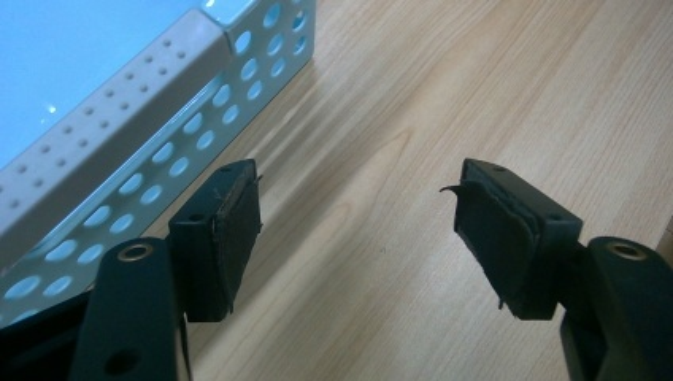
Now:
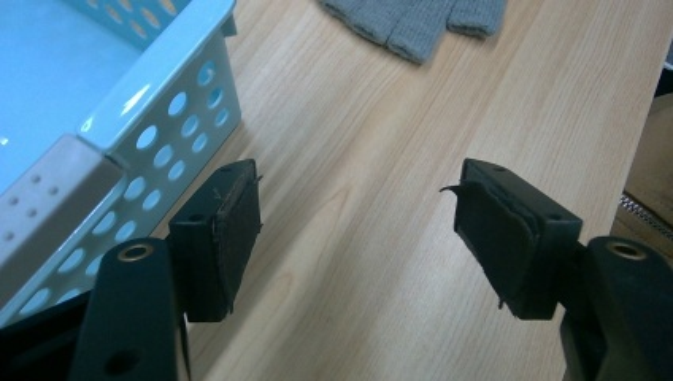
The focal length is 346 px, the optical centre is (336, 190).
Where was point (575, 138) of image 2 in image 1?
[651, 106]
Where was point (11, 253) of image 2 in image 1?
[145, 103]
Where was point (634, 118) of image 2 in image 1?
out of view
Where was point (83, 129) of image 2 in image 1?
[207, 4]
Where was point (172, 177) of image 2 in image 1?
[250, 96]
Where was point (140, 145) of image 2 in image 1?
[237, 48]
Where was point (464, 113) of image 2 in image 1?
[534, 70]
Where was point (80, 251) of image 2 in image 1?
[171, 145]
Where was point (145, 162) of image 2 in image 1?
[235, 69]
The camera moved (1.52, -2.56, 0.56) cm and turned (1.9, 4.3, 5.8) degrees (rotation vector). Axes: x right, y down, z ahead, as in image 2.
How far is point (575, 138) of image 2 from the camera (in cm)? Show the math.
Match in image 1: (651, 106)
Lens distortion: small
Without the rotation = (651, 106) rotated by (-1.9, -4.3, -5.8) degrees = (596, 95)
Disparity in y = 95 - 138 = -43 px
Pixels from centre = 95 - 190 = -95 px
Depth = (focal length × move down - pixels from centre × move ahead) / disparity = (346 × (-2.56) - (-95) × 0.56) / (-43) = (-885.76 - (-53.2)) / (-43) = -832.56 / (-43) = 19.4 cm
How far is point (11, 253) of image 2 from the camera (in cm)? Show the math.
Match in image 1: (145, 103)
Lens distortion: small
Without the rotation = (145, 103) rotated by (-1.9, -4.3, -5.8) degrees = (103, 133)
Disparity in y = 133 - 253 = -120 px
Pixels from centre = 133 - 190 = -57 px
Depth = (focal length × move down - pixels from centre × move ahead) / disparity = (346 × (-2.56) - (-57) × 0.56) / (-120) = (-885.76 - (-31.92)) / (-120) = -853.84 / (-120) = 7.1 cm
